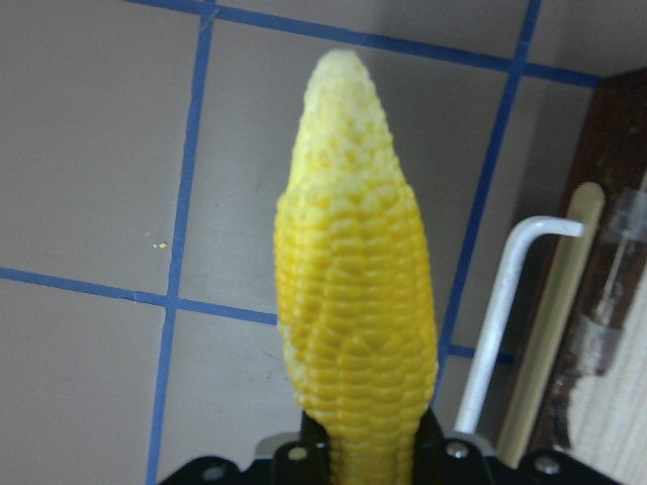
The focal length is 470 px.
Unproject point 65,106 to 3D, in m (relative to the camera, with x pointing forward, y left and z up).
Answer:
(0.383, 0.213, 0.113)

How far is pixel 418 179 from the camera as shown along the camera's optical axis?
39.1 centimetres

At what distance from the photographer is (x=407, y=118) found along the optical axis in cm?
38.1

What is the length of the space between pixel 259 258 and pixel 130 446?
0.755 feet

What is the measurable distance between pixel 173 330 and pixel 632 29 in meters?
0.455

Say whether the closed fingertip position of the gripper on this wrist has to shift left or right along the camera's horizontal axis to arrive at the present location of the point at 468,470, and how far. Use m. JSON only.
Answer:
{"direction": "right", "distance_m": 0.020}

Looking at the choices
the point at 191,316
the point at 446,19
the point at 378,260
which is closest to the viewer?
the point at 378,260

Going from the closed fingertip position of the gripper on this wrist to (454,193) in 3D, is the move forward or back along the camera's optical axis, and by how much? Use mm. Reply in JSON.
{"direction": "forward", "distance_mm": 233}

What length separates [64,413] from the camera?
44.8 cm

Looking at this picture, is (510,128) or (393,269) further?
(510,128)

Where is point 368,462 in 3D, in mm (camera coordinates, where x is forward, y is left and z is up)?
(115, -10, -53)

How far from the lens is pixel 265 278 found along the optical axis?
0.413 meters

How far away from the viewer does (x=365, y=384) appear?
0.388ft

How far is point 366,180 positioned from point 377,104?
0.022 metres

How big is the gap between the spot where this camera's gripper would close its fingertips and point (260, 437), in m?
0.325

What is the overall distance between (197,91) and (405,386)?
32.8cm

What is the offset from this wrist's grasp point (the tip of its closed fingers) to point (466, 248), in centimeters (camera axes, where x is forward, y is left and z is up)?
(24.4, -10.8, 5.4)

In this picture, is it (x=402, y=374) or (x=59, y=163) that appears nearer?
(x=402, y=374)

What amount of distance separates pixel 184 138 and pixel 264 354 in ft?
0.661

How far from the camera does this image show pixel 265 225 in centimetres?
40.3

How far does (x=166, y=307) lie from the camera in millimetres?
421

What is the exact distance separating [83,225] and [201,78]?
0.164m

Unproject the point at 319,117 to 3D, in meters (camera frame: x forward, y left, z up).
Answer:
(0.120, 0.002, 0.032)

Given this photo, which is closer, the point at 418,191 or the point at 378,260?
the point at 378,260

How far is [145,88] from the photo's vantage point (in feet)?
1.242

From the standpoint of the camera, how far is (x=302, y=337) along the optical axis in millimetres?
122

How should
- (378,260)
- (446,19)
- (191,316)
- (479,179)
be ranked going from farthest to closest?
1. (191,316)
2. (479,179)
3. (446,19)
4. (378,260)
